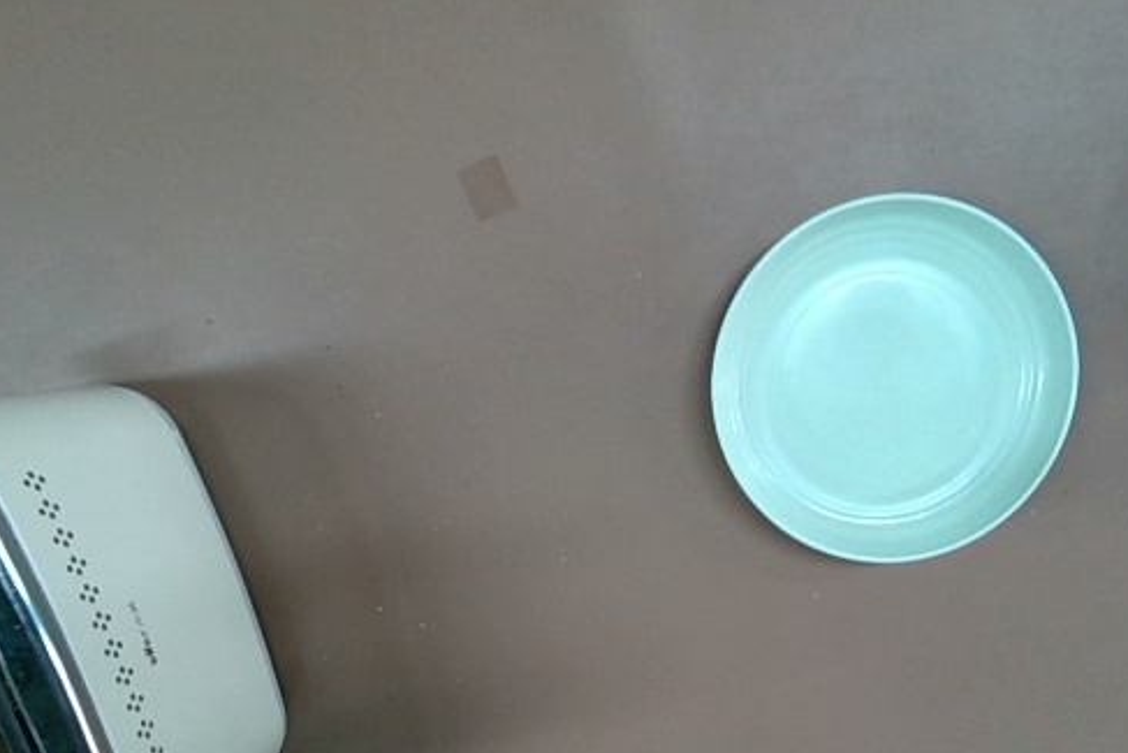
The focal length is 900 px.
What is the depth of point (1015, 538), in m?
0.526
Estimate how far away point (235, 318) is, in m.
0.509
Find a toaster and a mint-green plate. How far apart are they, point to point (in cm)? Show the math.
Toaster: pixel (72, 696), depth: about 36.6 cm
Mint-green plate: pixel (895, 364), depth: about 50.2 cm
Gap in the image plane: about 41.1 cm
Depth gap = 50.2 - 36.6 = 13.6 cm
Straight-line distance = sqrt(gap in the image plane^2 + depth gap^2) = sqrt(41.1^2 + 13.6^2) = 43.3 cm
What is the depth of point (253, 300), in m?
0.507
